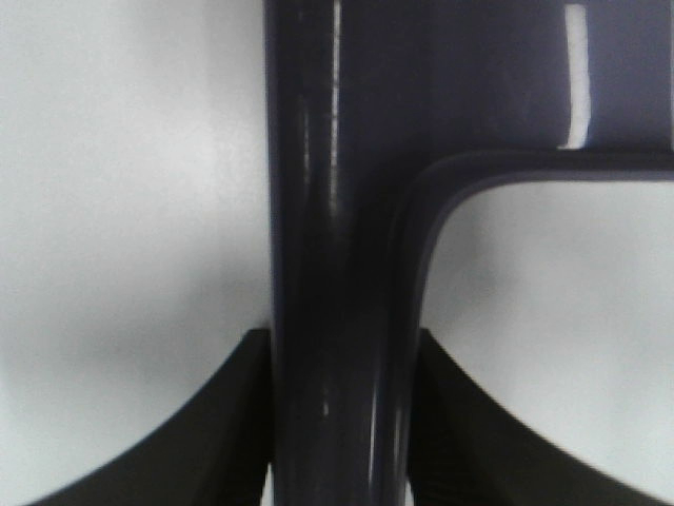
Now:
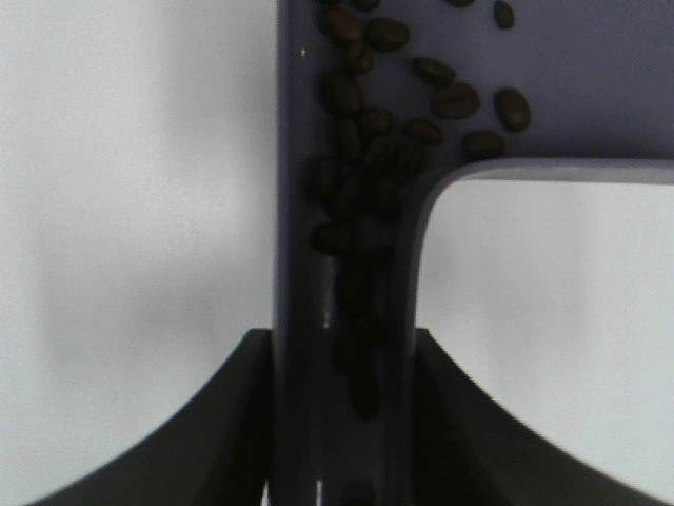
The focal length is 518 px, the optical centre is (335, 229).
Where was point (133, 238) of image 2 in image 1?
[162, 172]
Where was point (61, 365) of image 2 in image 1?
[81, 336]
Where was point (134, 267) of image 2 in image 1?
[166, 211]
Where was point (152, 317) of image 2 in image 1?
[192, 277]
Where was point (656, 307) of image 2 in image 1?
out of view
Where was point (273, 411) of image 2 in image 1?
on the gripper
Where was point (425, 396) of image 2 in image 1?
on the gripper
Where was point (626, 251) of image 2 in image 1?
out of view
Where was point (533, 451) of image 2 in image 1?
on the gripper
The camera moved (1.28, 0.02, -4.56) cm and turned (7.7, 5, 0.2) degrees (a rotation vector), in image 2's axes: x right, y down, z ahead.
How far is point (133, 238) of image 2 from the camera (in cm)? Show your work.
In image 1: (162, 172)
Lens distortion: small
Corrected for the turn = (162, 172) rotated by (-7.7, -5, -0.2) degrees = (111, 242)
Disparity in x = 111 − 133 = -22 px
Pixels from centre = 111 − 335 = -224 px
Depth = (focal length × move right − pixels from centre × move ahead) ÷ disparity = (518 × 1.28 − (-224) × (-4.56)) ÷ (-22) = (663.04 − 1021.44) ÷ (-22) = -358.4 ÷ (-22) = 16.3 cm
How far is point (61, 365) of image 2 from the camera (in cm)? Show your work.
In image 1: (81, 336)
Lens distortion: small
Corrected for the turn = (81, 336) rotated by (-7.7, -5, -0.2) degrees = (11, 420)
Disparity in y = 420 − 365 = 55 px
Pixels from centre = 420 − 229 = 191 px
Depth = (focal length × move down − pixels from centre × move ahead) ÷ disparity = (518 × 0.02 − 191 × (-4.56)) ÷ 55 = (10.36 − (-870.96)) ÷ 55 = 881.32 ÷ 55 = 16.0 cm
